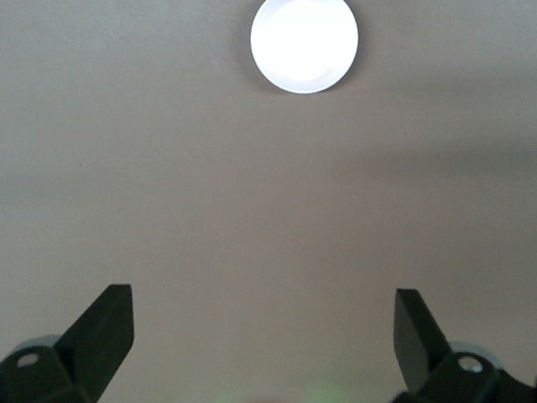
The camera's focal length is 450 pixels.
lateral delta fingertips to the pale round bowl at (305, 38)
2.5 cm right or so.

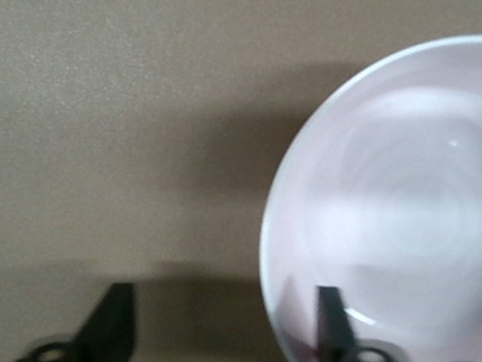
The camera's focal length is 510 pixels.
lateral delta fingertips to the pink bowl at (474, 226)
8.8 cm right or so.

